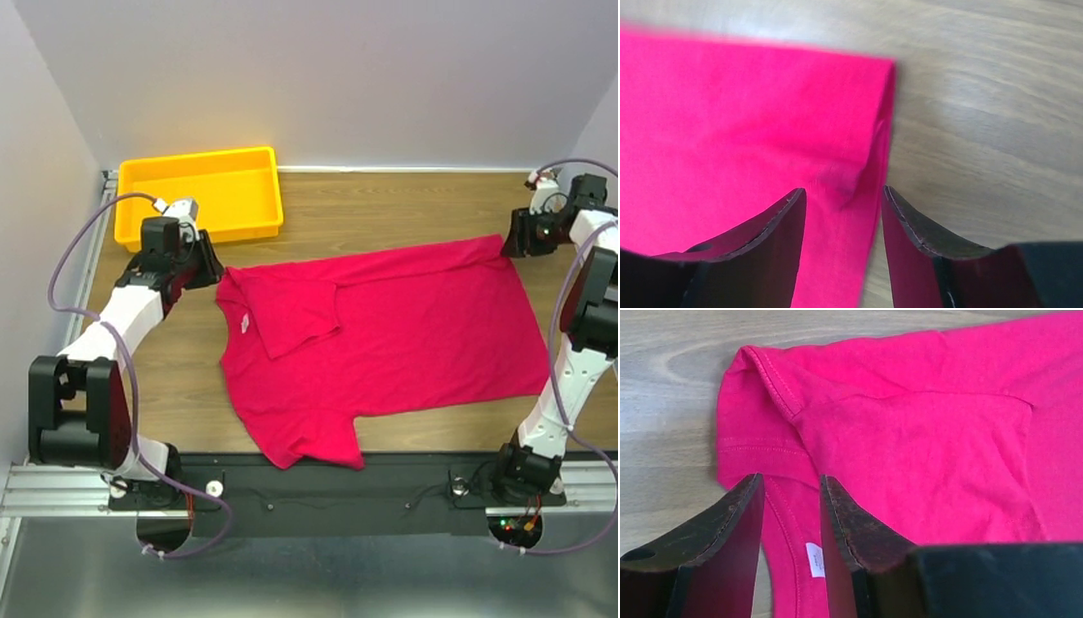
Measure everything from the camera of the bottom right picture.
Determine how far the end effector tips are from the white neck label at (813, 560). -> approximately 13.4 cm
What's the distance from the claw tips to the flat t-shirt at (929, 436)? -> approximately 16.9 cm
